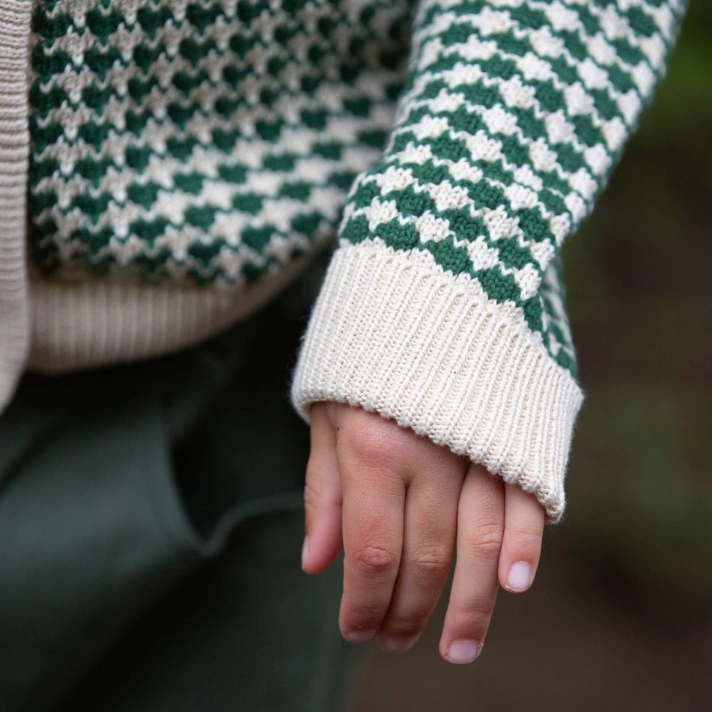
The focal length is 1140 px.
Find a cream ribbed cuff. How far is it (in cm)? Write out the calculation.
Location: (440, 364)
Opposite edges: (321, 290), (568, 448)
Size in the image = √((568 − 321)² + (448 − 290)²) = 293 px
True size ≈ 9.0 cm
Depth = focal length × true size / size in the image = 1140 × 9.0 / 293 = 35.0 cm
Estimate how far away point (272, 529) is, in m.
0.478
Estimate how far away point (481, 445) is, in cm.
34.2
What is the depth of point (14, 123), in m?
0.351
